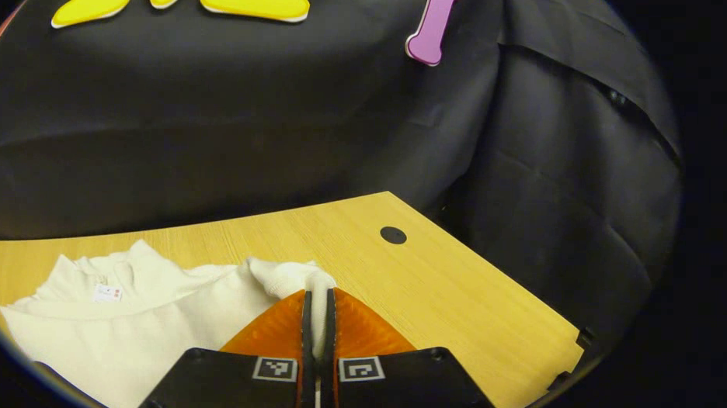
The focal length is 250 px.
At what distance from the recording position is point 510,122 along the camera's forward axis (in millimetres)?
634

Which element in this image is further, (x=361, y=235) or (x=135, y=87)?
(x=361, y=235)

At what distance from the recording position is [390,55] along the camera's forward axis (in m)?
0.348

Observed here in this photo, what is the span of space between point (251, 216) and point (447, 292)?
33.7 centimetres

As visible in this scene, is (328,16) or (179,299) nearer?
(179,299)

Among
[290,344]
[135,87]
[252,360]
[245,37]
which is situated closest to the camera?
[252,360]

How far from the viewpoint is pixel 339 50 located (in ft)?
0.969

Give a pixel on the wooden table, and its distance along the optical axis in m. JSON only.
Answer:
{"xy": [434, 309], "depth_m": 0.303}

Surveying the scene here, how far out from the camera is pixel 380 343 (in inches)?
3.38

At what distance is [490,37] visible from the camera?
51.9 cm

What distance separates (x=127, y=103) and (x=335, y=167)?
1.151 ft

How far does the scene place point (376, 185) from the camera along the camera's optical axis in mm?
564

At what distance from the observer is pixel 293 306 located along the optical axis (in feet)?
0.379

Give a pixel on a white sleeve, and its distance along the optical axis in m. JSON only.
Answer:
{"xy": [283, 276], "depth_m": 0.154}

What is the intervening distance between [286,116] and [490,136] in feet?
2.117

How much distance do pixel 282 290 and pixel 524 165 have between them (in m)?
0.754

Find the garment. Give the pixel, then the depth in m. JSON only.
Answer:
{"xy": [139, 324], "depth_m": 0.133}

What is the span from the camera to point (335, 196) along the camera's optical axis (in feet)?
1.635

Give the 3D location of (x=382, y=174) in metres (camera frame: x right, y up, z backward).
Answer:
(0.044, 0.073, -0.552)

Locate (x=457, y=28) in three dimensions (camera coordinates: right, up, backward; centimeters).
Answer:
(24.5, 45.4, -41.2)
